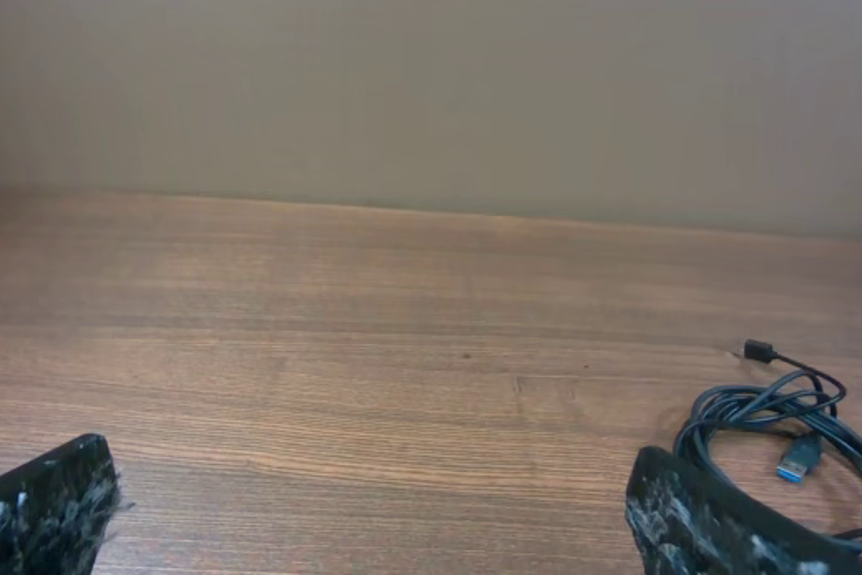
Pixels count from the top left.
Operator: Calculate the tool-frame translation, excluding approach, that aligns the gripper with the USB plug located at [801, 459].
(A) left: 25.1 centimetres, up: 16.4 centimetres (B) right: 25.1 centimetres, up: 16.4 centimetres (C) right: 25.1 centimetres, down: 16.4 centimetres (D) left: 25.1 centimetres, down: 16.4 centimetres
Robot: (C) right: 25.1 centimetres, down: 16.4 centimetres
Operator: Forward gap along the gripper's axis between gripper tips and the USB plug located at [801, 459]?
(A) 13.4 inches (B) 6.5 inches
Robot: (B) 6.5 inches
